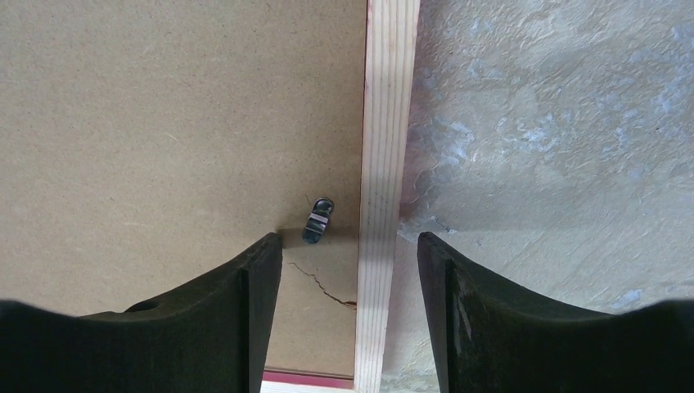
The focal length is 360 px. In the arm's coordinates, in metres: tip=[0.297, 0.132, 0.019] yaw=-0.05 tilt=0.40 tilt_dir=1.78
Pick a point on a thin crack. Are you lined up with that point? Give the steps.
Thin crack: at (348, 303)
Going straight down, the gripper lands at: (350, 234)
Gap right in the picture: about -0.002 m
Gap up in the picture: about -0.042 m
Picture right, in the arm's axes = (cos(yaw), sin(yaw)) = (cos(-0.05), sin(-0.05)) = (0.999, -0.050)
Picture up, in the arm's axes = (-sin(yaw), cos(yaw)) = (0.050, 0.999)
Move = gap right * picture right + gap up * picture up = -0.002 * (0.999, -0.050) + (-0.042) * (0.050, 0.999) = (-0.004, -0.042) m
New position = tip + move = (0.297, 0.132) + (-0.004, -0.042) = (0.293, 0.090) m
Length of the move = sqrt((-0.004)^2 + (-0.042)^2) = 0.042 m
Lined up (within 0.02 m)? 0.042 >= 0.02, so no
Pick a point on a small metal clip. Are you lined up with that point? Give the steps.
Small metal clip: at (314, 229)
Going straight down, the gripper lands at: (350, 234)
Gap right in the picture: about -0.015 m
Gap up in the picture: about 0.004 m
Picture right, in the arm's axes = (cos(yaw), sin(yaw)) = (cos(-0.05), sin(-0.05)) = (0.999, -0.050)
Picture up, in the arm's axes = (-sin(yaw), cos(yaw)) = (0.050, 0.999)
Move = gap right * picture right + gap up * picture up = -0.015 * (0.999, -0.050) + 0.004 * (0.050, 0.999) = (-0.015, 0.005) m
New position = tip + move = (0.297, 0.132) + (-0.015, 0.005) = (0.282, 0.137) m
Length of the move = sqrt((-0.015)^2 + 0.005^2) = 0.016 m
Lined up (within 0.02 m)? 0.016 < 0.02, so yes
